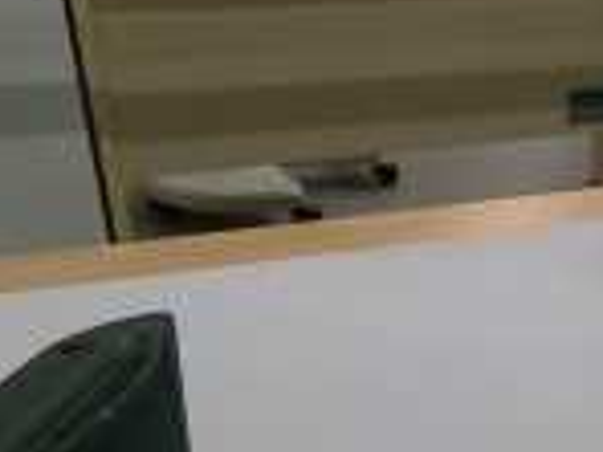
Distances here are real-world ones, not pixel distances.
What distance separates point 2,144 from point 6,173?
1.68 inches

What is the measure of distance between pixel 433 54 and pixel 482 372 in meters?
1.219

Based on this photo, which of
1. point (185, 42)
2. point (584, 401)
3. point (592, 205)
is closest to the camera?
point (584, 401)

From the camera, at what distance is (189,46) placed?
1.430m

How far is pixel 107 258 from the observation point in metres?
0.539

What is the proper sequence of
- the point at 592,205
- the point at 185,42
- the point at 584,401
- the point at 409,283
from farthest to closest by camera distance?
the point at 185,42
the point at 592,205
the point at 409,283
the point at 584,401

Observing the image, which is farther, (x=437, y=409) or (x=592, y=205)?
(x=592, y=205)

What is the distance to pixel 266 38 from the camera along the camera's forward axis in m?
1.442

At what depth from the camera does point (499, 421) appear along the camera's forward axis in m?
0.304

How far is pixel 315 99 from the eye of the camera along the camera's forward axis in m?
1.498

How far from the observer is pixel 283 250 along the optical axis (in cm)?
52.9

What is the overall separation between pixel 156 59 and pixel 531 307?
1127 mm

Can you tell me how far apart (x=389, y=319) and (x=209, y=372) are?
7.9 centimetres

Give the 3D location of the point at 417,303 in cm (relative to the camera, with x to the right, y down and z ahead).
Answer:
(5.2, 3.5, 39.4)

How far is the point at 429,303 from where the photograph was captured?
39.3 cm

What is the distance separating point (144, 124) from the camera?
1.470m

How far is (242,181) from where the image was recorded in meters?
2.060

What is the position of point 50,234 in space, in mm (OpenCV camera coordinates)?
(-366, 17, 1459)

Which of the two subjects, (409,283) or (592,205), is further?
(592,205)

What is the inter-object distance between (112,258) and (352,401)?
24.8 centimetres

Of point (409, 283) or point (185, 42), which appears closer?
point (409, 283)

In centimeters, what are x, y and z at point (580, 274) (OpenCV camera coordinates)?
(13.3, 2.3, 40.9)

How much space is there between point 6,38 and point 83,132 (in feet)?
0.520
